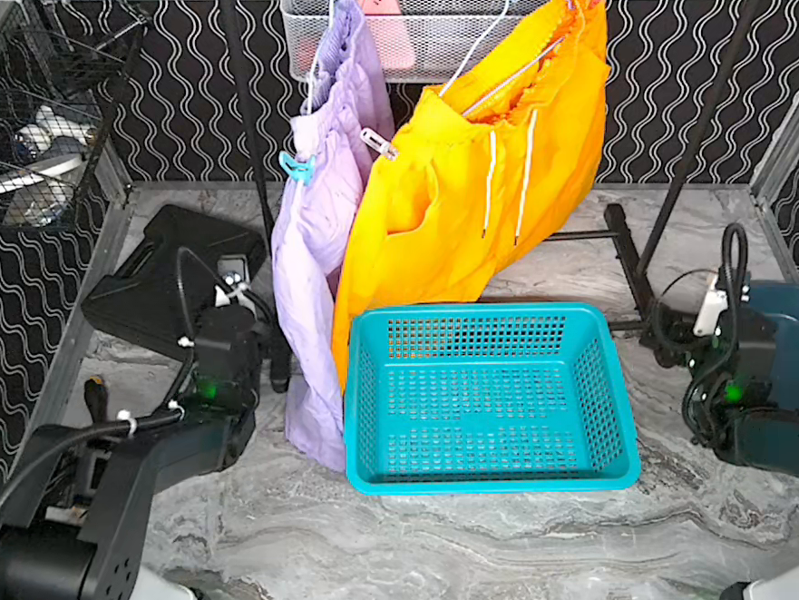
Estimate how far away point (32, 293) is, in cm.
100.7
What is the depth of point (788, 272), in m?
1.17
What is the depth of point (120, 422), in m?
0.54
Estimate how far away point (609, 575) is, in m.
0.83
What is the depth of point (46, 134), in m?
0.86
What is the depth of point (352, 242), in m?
0.71
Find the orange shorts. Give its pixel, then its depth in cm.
(483, 174), 80.1 cm
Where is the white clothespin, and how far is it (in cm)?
(366, 134), 62.9 cm
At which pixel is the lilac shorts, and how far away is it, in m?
(309, 216), 0.627 m
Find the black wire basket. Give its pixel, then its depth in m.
(14, 146), 0.862 m
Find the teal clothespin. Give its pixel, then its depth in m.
(296, 169), 0.575 m
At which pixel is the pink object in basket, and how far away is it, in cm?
(387, 29), 87.9 cm
